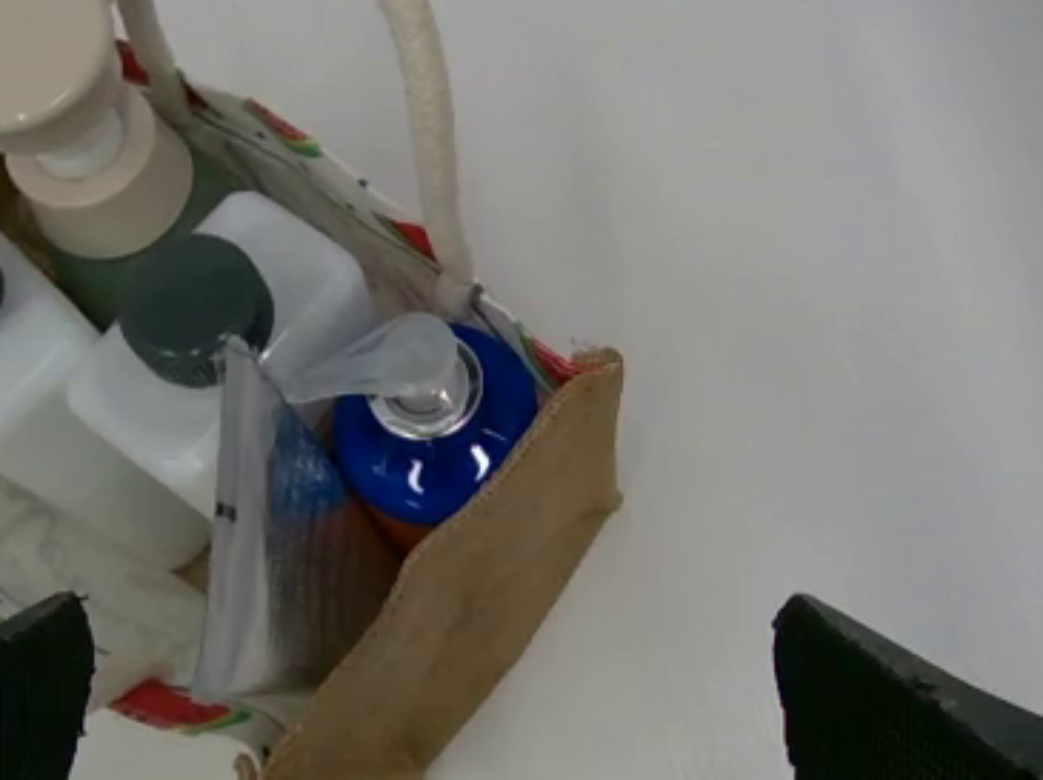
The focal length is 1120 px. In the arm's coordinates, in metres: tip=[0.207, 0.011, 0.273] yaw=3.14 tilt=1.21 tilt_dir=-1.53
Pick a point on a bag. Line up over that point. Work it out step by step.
Bag: pixel (455, 595)
Spot straight below the gripper: (511, 759)
Error right in the image ≈ -0.009 m
Error up in the image ≈ 0.033 m
Image right, in the arm's axes = (cos(yaw), sin(yaw)) = (cos(3.14), sin(3.14)) = (-1.000, 0.002)
Image up, in the arm's axes = (-sin(yaw), cos(yaw)) = (-0.002, -1.000)
Move = error right × image right + error up × image up = -0.009 × (-1.000, 0.002) + 0.033 × (-0.002, -1.000) = (0.009, -0.033) m
New position = tip + move = (0.207, 0.011) + (0.009, -0.033) = (0.216, -0.022) m
Length of the move = √(0.009² + (-0.033)²) = 0.034 m
Lined up before moving (within 0.02 m)? 0.034 ≥ 0.02, so no
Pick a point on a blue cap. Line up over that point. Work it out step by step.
Blue cap: pixel (432, 427)
Spot straight below the gripper: (511, 759)
Error right in the image ≈ -0.011 m
Error up in the image ≈ 0.065 m
Image right, in the arm's axes = (cos(yaw), sin(yaw)) = (cos(3.14), sin(3.14)) = (-1.000, 0.002)
Image up, in the arm's axes = (-sin(yaw), cos(yaw)) = (-0.002, -1.000)
Move = error right × image right + error up × image up = -0.011 × (-1.000, 0.002) + 0.065 × (-0.002, -1.000) = (0.011, -0.065) m
New position = tip + move = (0.207, 0.011) + (0.011, -0.065) = (0.218, -0.054) m
Length of the move = √(0.011² + (-0.065)²) = 0.066 m
Lined up before moving (within 0.02 m)? 0.066 ≥ 0.02, so no
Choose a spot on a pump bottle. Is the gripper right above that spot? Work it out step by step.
Pump bottle: pixel (70, 110)
Spot straight below the gripper: (511, 759)
Error right in the image ≈ -0.090 m
Error up in the image ≈ 0.128 m
Image right, in the arm's axes = (cos(yaw), sin(yaw)) = (cos(3.14), sin(3.14)) = (-1.000, 0.002)
Image up, in the arm's axes = (-sin(yaw), cos(yaw)) = (-0.002, -1.000)
Move = error right × image right + error up × image up = -0.090 × (-1.000, 0.002) + 0.128 × (-0.002, -1.000) = (0.090, -0.128) m
New position = tip + move = (0.207, 0.011) + (0.090, -0.128) = (0.297, -0.117) m
Length of the move = √(0.090² + (-0.128)²) = 0.156 m
Lined up (within 0.02 m)? 0.156 ≥ 0.02, so no
